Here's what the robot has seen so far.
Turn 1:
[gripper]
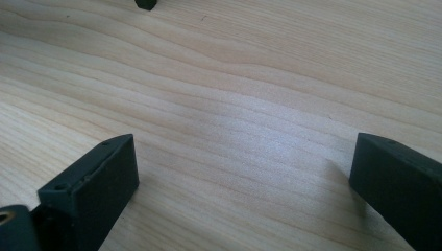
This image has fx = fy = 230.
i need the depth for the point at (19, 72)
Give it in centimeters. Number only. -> 14.7
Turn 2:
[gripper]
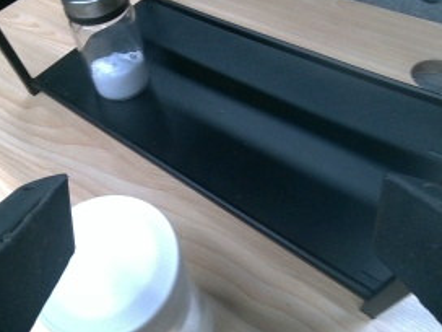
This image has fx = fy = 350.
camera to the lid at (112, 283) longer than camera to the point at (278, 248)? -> No
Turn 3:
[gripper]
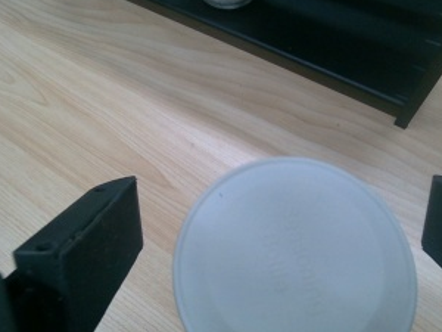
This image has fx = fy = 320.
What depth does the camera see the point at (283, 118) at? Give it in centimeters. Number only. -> 27.4
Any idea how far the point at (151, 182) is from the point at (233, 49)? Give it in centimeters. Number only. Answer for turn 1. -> 9.8
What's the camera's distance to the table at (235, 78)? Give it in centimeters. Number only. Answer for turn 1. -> 14.1
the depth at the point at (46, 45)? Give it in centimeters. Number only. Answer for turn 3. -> 34.6
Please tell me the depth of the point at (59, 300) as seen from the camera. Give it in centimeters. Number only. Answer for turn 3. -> 6.3
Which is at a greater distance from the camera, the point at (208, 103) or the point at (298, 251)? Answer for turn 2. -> point at (208, 103)
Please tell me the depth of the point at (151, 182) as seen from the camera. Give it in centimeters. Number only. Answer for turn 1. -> 10.7
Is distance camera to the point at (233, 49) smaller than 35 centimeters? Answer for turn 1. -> Yes
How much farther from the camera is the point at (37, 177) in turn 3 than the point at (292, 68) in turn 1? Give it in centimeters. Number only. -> 12.4
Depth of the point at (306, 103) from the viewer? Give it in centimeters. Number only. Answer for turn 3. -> 28.0
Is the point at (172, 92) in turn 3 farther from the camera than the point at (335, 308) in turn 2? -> Yes
